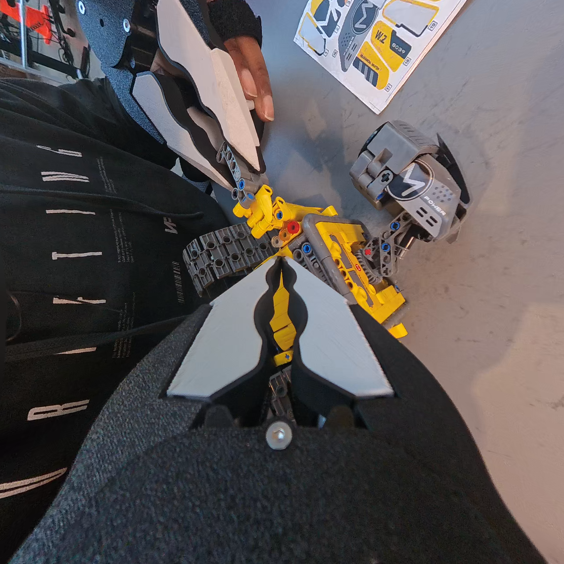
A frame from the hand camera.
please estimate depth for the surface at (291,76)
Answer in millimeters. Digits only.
241

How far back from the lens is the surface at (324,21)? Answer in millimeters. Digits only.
210

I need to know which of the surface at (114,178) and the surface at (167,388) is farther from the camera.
surface at (114,178)

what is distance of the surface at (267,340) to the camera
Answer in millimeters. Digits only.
176

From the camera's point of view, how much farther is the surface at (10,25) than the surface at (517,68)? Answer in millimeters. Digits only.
2275

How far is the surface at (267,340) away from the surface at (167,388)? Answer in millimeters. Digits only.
114

